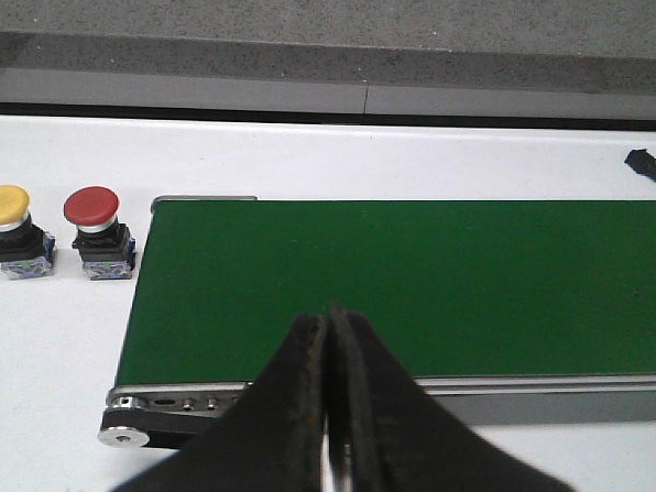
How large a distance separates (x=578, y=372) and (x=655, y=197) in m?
0.297

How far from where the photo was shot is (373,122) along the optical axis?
1.968 feet

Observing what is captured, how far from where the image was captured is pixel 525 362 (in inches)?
13.35

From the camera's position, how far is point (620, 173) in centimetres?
56.5

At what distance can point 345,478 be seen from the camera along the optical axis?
0.090 meters

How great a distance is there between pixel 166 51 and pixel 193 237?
0.233 m

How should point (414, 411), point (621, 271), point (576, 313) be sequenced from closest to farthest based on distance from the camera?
1. point (414, 411)
2. point (576, 313)
3. point (621, 271)

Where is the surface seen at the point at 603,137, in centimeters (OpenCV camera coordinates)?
(30.7, -12.1, 60.3)

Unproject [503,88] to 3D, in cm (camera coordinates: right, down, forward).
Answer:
(18.5, -16.6, 56.6)

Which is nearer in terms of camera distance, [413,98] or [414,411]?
[414,411]

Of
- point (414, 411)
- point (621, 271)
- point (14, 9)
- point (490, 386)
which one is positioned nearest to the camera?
point (414, 411)

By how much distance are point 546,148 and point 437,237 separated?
259 mm

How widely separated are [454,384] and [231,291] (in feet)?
0.504

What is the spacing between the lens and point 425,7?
0.577 m

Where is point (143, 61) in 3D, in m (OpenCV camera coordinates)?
(-0.183, -0.183, 0.530)

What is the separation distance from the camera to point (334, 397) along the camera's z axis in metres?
0.110

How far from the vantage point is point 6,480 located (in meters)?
0.341

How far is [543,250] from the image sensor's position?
0.400 metres

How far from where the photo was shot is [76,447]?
1.171 feet

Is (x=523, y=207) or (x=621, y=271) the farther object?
(x=523, y=207)

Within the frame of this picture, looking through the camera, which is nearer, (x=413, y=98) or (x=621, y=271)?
(x=621, y=271)

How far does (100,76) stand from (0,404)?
1.080 ft

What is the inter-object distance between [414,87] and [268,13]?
0.169 m
